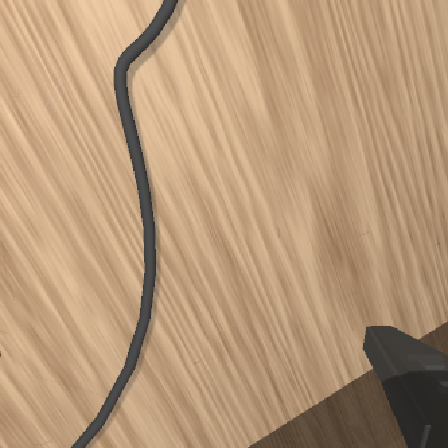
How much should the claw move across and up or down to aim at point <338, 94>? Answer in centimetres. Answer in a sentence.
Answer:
Before approaching point <338, 94>, the arm must first move 9.5 centimetres right and 1.4 centimetres up.
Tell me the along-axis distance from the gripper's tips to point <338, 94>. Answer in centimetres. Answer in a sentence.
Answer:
For the fingertips to be even with point <338, 94>, the arm must advance 22.4 centimetres.
